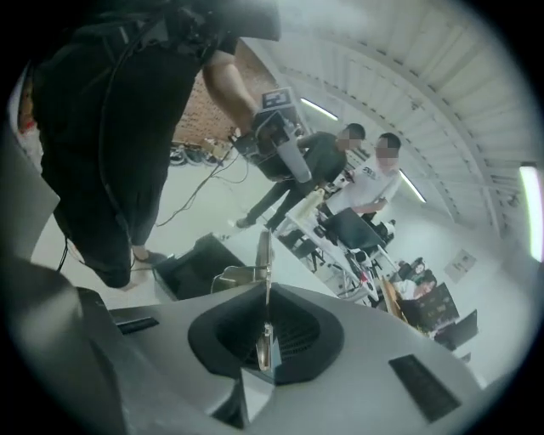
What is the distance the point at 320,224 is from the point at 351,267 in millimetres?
434

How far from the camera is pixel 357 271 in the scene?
79.4 cm

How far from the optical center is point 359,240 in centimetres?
95.6

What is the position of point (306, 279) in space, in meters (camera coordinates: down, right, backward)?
(0.253, 0.141, -0.473)

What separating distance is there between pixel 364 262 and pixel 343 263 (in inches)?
11.62

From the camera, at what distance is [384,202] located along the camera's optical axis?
115.0cm

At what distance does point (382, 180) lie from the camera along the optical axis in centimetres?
112.9

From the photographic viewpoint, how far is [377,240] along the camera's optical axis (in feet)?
2.72

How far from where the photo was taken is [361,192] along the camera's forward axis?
1292mm

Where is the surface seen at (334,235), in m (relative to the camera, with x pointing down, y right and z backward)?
(0.161, 0.538, -1.018)

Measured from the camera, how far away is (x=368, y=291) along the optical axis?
711 mm

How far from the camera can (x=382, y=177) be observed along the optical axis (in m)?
1.13

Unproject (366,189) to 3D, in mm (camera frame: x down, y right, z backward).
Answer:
(-309, 1093, -1252)

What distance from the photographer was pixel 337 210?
1460mm
